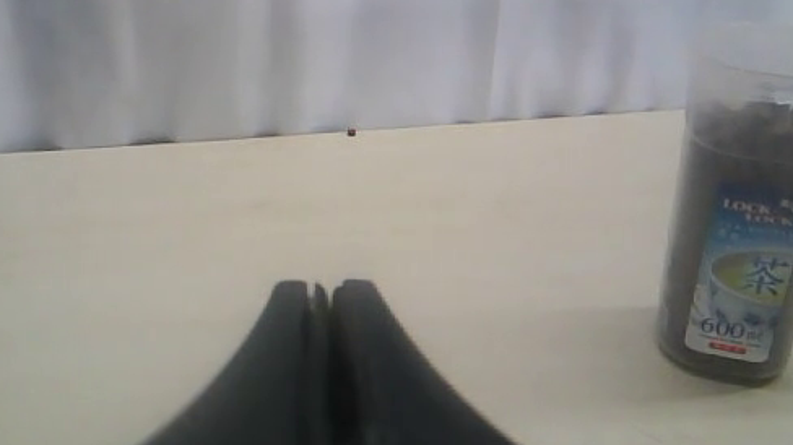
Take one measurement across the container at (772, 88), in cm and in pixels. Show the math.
True size ≈ 17.6 cm
Opposite edges: (736, 380), (785, 26)
Apparent size = √((785 - 736)² + (380 - 26)²) = 357 px
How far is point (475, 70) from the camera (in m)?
0.683
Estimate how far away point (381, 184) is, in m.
0.610
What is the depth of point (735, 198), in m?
0.364
